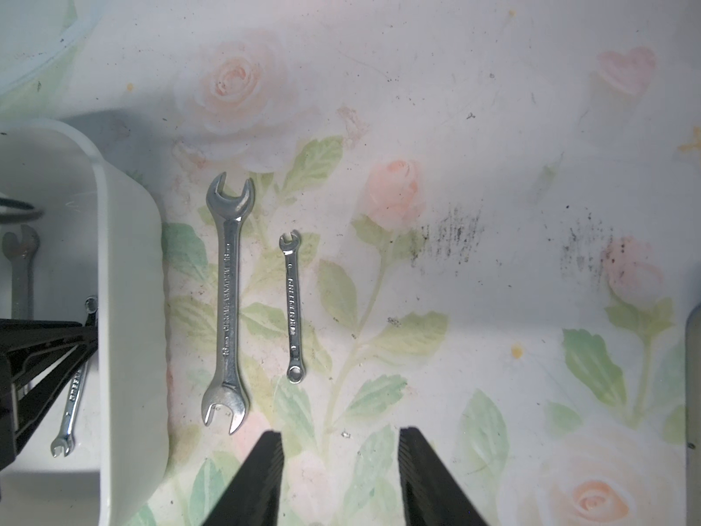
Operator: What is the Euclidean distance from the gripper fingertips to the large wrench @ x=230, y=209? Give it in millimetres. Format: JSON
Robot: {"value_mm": 171}
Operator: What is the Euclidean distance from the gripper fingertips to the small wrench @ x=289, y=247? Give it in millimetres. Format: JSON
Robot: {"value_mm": 142}
